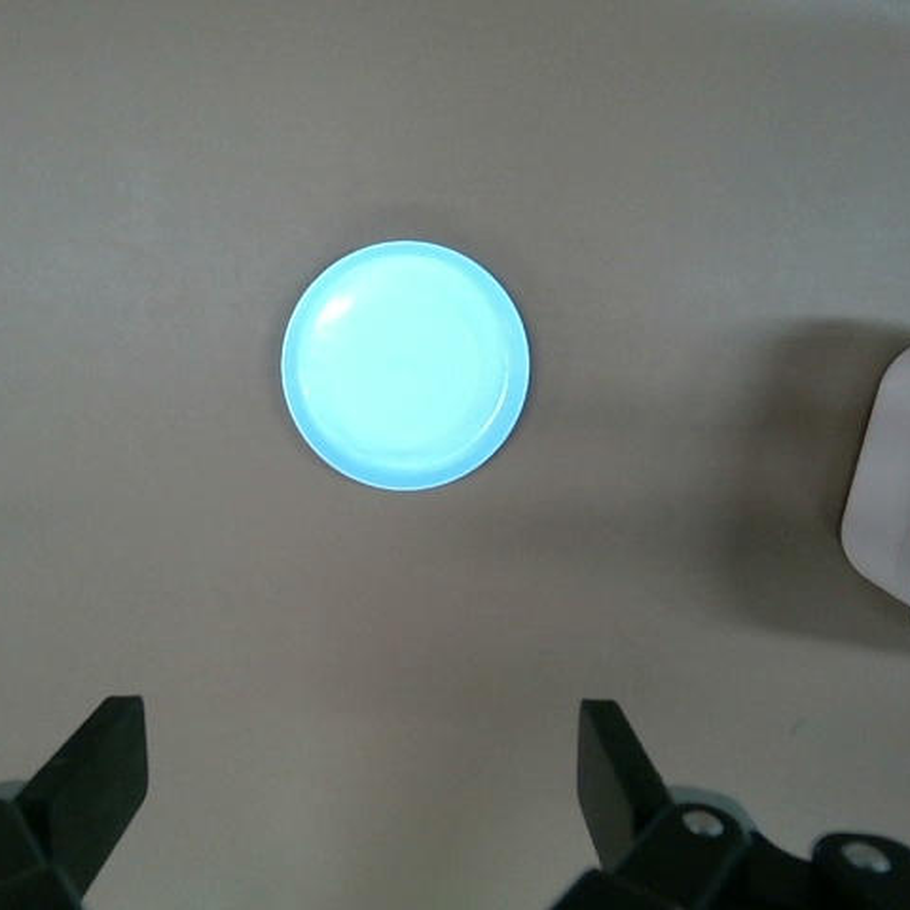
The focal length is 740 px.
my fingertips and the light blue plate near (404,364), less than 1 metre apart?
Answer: Yes.
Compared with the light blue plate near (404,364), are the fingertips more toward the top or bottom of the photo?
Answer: Bottom.
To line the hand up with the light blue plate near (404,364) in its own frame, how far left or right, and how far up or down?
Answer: Right by 0.3 inches, up by 4.0 inches.
